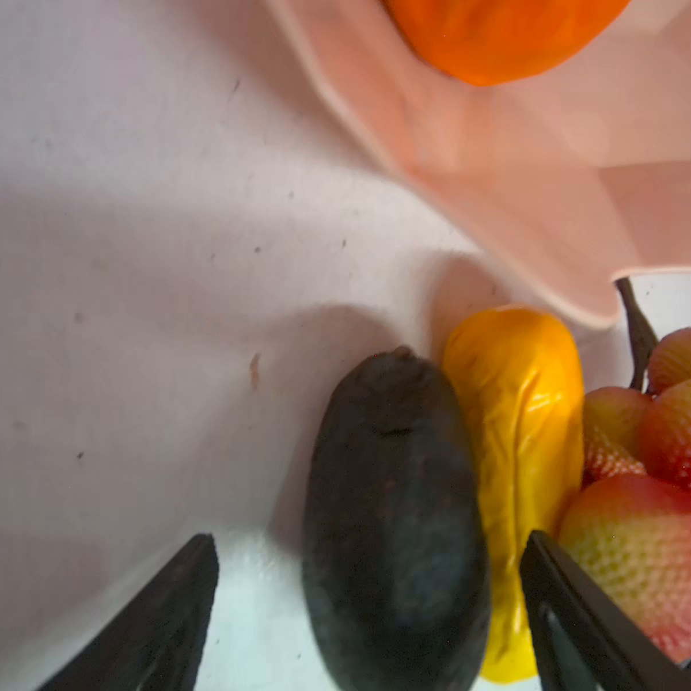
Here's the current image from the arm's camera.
Operator: To centre the long yellow fruit @ (509, 358) in the frame, would a right or left pan of the camera help?
Robot: Right.
Operator: If the picture were mirrored vertically, on which side of the dark avocado would the long yellow fruit @ (509, 358) show up, left or right?
Robot: Right.
